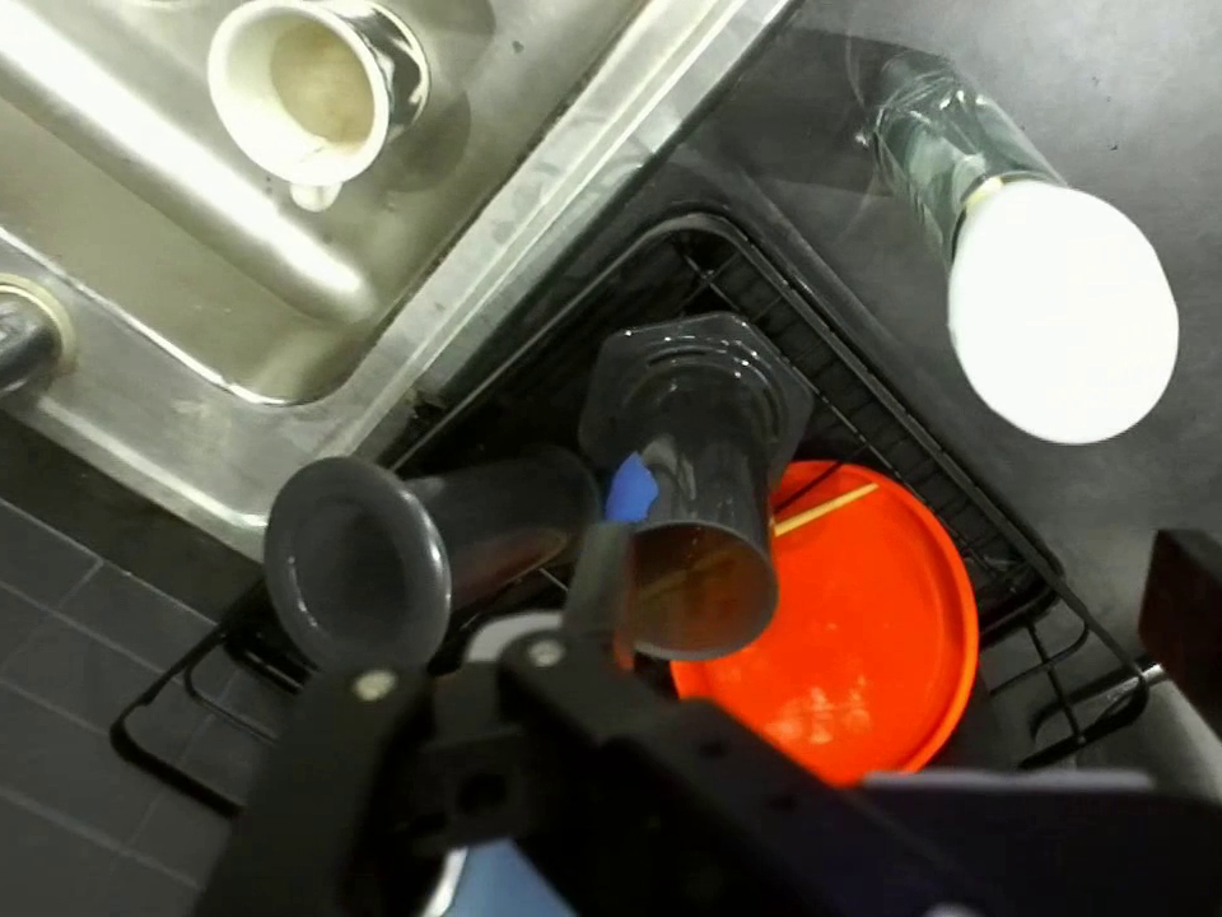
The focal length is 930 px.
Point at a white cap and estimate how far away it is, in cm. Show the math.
Pixel: (1062, 313)
Opposite edges: (1037, 436), (1089, 196)
Size in pixels = sqrt((1089 - 1037)^2 + (436 - 196)^2) = 246 px
Real size: about 5.9 cm
Distance = focal length * real size / size in pixels = 930 * 5.9 / 246 = 22.3 cm
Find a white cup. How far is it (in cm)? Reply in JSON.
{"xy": [316, 68], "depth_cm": 48.7}
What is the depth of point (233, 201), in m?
0.539
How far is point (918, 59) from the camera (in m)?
0.387
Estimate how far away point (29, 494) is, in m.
0.520
